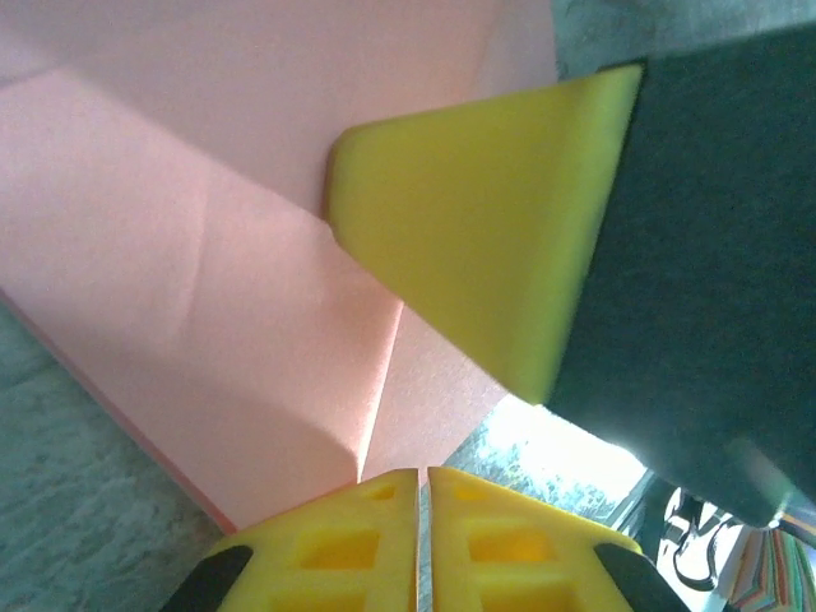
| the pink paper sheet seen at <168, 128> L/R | left |
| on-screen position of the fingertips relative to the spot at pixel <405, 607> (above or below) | above |
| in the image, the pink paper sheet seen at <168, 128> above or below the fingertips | above |
